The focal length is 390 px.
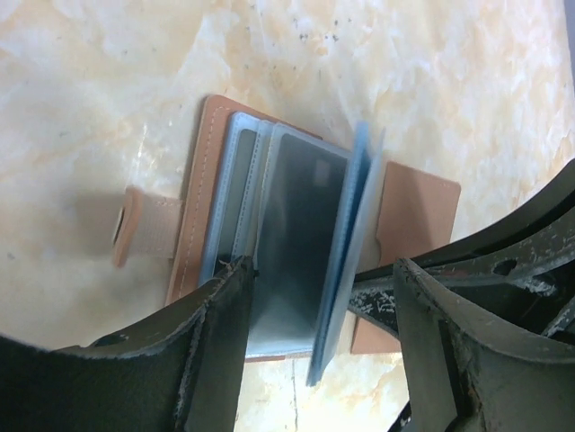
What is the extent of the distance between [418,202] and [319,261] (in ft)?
0.286

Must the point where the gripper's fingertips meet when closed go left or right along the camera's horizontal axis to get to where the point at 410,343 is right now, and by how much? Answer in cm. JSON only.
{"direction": "right", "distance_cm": 2.4}

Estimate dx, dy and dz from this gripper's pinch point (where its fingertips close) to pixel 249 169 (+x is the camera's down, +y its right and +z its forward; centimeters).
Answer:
(-3.8, -3.0, 1.2)

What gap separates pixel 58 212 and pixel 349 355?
0.152 m

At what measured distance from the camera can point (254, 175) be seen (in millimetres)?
161

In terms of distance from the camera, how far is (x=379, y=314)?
7.17 inches

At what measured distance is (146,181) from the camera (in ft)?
0.464

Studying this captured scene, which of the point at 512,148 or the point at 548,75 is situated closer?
the point at 512,148

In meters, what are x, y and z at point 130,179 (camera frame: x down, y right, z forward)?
(-0.012, -0.053, 0.138)

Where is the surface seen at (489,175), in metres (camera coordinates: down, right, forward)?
(-0.031, 0.159, 0.291)

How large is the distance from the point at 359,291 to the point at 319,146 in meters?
0.070

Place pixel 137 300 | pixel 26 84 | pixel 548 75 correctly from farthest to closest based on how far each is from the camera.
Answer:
pixel 548 75 → pixel 137 300 → pixel 26 84

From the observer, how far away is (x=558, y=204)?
0.139m

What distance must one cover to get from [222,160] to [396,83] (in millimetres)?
121

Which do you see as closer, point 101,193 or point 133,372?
point 133,372

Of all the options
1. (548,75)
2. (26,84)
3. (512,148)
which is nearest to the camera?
(26,84)

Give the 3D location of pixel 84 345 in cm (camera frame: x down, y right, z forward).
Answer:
(4.2, -6.6, 13.2)

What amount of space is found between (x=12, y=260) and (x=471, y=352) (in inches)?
4.95

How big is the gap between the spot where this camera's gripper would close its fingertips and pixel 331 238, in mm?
31

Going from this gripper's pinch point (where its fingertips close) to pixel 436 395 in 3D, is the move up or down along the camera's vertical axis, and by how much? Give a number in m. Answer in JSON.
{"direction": "down", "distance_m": 0.024}

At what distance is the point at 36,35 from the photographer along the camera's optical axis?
121 mm

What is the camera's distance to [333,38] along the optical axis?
0.189 m

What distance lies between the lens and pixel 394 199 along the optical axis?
21.6cm

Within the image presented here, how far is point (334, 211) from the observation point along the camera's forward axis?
0.589ft

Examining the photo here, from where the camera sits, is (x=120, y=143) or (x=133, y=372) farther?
(x=120, y=143)

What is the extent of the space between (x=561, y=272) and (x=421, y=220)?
105mm

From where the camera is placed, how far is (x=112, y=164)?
135 mm
